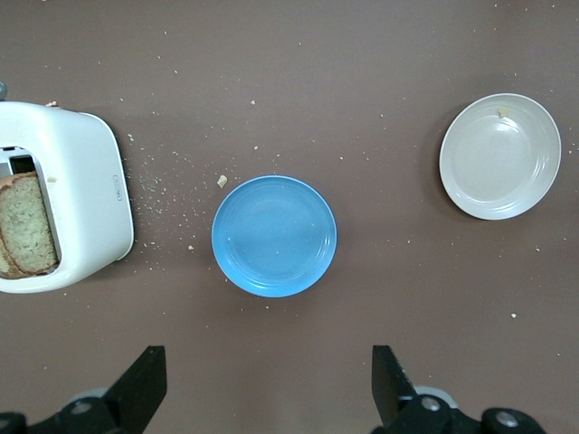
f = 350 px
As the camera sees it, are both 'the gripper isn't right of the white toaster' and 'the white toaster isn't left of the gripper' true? No.
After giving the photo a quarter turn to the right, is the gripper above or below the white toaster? Below.
